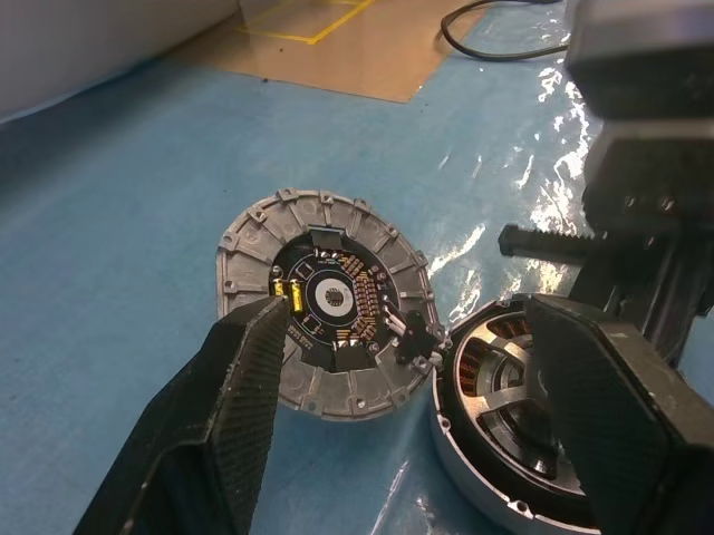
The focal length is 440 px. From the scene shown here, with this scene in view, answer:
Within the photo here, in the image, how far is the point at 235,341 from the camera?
7.7 centimetres

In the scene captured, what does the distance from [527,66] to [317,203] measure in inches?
14.80

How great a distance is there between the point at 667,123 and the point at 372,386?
0.122 m

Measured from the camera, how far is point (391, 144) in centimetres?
34.9

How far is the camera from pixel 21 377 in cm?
22.3

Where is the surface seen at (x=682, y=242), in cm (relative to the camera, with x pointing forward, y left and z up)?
(12.8, -9.5, 0.9)

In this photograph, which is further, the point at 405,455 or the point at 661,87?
the point at 405,455

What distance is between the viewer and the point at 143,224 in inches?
11.79

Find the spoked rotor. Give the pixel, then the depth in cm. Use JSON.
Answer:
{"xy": [508, 378], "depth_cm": 16.9}

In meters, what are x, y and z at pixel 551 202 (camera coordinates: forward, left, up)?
(0.295, -0.129, 0.047)

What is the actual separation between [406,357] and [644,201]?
0.093m

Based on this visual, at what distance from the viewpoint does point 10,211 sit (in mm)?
325

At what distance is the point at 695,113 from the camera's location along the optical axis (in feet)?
0.385

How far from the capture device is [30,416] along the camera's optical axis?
8.16 inches

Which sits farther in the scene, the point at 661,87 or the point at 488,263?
the point at 488,263

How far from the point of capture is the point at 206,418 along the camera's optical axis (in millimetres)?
63

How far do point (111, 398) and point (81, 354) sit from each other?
1.47 inches

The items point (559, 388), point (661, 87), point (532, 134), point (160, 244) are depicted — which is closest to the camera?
point (559, 388)
